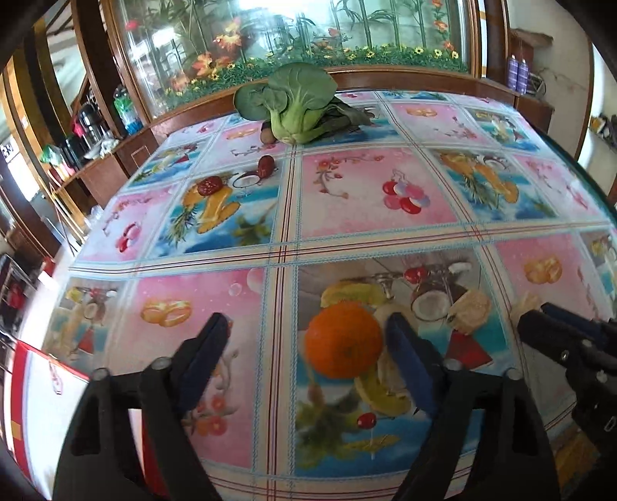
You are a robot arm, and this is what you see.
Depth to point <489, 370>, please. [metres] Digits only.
0.088

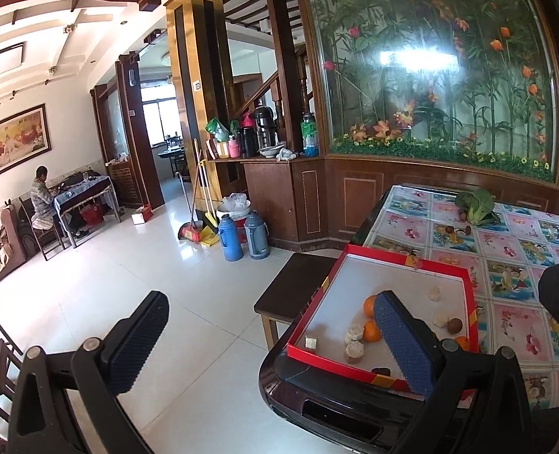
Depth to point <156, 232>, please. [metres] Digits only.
2.593

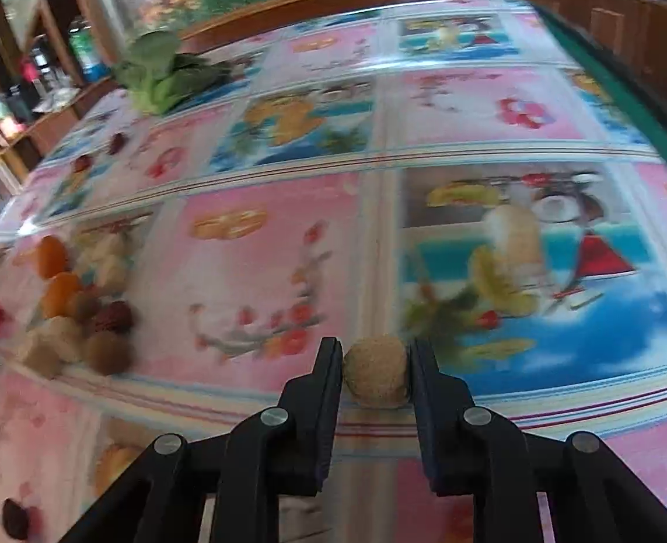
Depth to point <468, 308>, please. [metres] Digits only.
0.135

